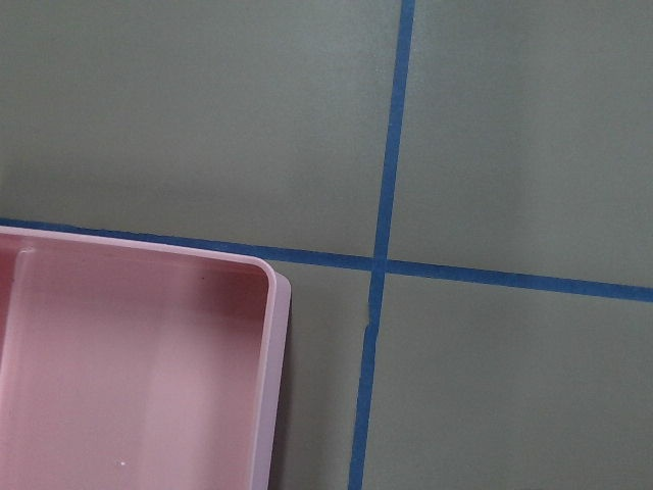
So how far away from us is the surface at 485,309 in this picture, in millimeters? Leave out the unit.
343

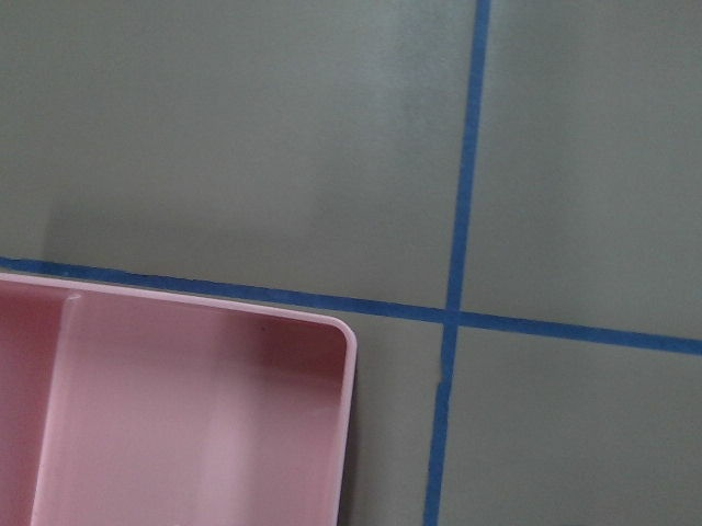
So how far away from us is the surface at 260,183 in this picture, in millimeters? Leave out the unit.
378

